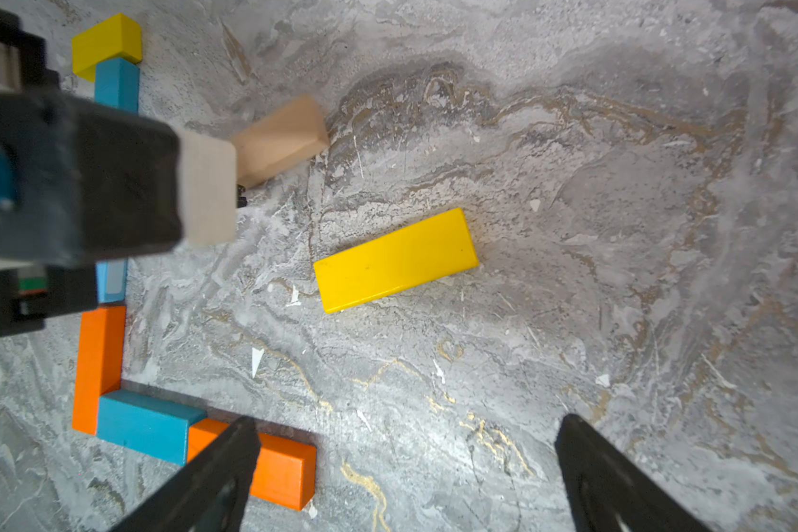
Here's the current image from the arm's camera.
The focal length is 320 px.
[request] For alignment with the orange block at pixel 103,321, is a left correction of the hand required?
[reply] Yes.
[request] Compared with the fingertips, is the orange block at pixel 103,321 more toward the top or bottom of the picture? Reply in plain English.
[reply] The orange block at pixel 103,321 is closer to the top edge than the fingertips.
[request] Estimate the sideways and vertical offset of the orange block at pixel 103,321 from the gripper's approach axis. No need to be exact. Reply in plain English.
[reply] Move 24 centimetres to the left and 6 centimetres down.
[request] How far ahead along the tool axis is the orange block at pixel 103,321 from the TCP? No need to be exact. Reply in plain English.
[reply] Estimated 13 centimetres.
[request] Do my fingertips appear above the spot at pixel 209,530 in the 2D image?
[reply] Yes.
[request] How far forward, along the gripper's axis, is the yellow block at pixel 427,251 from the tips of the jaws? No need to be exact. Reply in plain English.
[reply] Roughly 9 centimetres ahead of the tips.
